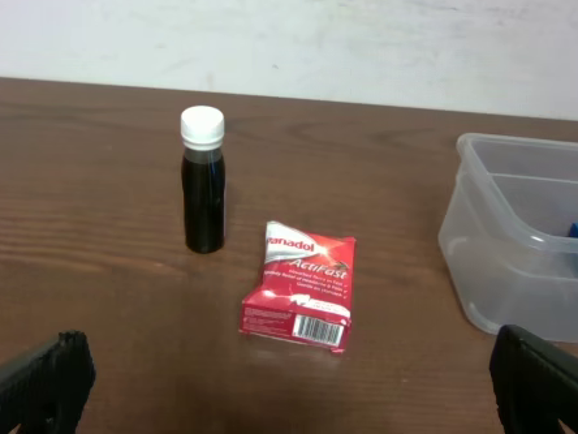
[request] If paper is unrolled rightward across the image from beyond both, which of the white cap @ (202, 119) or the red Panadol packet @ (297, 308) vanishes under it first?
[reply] the white cap
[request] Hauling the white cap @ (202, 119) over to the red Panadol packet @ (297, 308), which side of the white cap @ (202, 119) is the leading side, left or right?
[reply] right
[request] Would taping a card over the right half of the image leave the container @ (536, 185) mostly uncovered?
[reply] no
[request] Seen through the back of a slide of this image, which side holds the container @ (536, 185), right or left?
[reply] left
